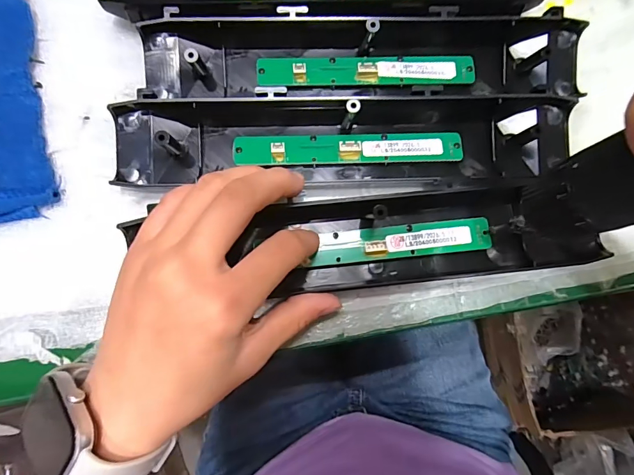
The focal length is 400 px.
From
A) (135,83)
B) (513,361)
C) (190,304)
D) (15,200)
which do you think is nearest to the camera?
(190,304)

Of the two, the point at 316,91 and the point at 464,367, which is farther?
the point at 464,367

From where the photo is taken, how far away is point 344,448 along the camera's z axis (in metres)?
0.339

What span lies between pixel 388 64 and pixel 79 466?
267 millimetres

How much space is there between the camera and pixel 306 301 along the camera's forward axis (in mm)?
218

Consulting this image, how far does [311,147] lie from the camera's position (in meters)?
0.244

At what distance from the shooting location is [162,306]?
6.58 inches

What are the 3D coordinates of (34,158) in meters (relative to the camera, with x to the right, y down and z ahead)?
(-0.168, -0.047, 0.244)

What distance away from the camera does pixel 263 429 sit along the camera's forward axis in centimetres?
38.8

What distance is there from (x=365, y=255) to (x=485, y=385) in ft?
0.955

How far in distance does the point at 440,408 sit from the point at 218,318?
306 millimetres

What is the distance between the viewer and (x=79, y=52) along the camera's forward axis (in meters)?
0.261

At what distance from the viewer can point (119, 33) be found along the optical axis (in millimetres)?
265

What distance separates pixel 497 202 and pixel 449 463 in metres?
0.230

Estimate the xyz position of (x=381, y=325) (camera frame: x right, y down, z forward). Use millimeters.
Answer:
(39, 53, 239)

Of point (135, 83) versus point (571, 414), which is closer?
point (135, 83)

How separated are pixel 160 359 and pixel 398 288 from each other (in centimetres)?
13.8

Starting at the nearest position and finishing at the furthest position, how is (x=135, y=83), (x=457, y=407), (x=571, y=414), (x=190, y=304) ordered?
(x=190, y=304) < (x=135, y=83) < (x=457, y=407) < (x=571, y=414)

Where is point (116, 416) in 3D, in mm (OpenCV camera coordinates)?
(-89, 80, 180)

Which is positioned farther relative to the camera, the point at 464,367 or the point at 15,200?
the point at 464,367

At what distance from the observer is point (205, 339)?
164mm

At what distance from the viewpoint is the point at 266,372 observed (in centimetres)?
43.2
